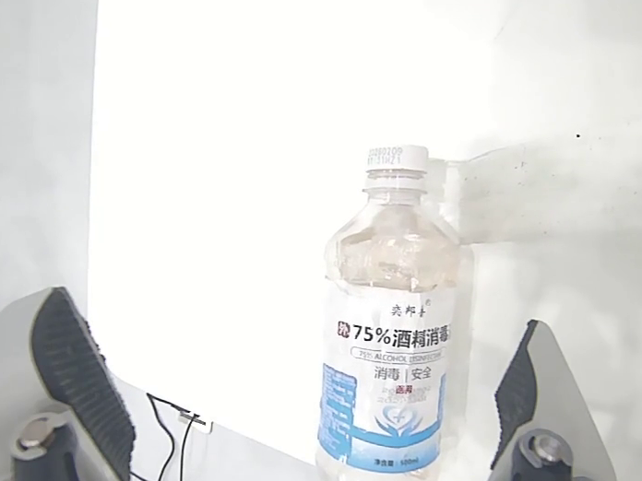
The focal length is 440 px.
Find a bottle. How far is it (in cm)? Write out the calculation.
Location: (391, 263)
Endpoints: (324, 324), (450, 330)
Apparent size = √((450 − 324)² + (330 − 324)²) = 126 px
Real size ≈ 6.0 cm
Depth = focal length × real size / apparent size = 440 × 6.0 / 126 = 21.0 cm
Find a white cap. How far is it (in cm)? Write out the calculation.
Location: (383, 158)
Endpoints: (367, 157), (427, 159)
Apparent size = √((427 − 367)² + (159 − 157)²) = 60 px
Real size ≈ 2.7 cm
Depth = focal length × real size / apparent size = 440 × 2.7 / 60 = 19.8 cm
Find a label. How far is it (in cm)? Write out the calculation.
Location: (387, 340)
Endpoints: (380, 472), (390, 289)
Apparent size = √((390 − 380)² + (472 − 289)²) = 183 px
Real size ≈ 8.9 cm
Depth = focal length × real size / apparent size = 440 × 8.9 / 183 = 21.4 cm
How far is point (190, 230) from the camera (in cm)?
30.9
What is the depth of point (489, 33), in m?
0.21
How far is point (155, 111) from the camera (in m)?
0.30
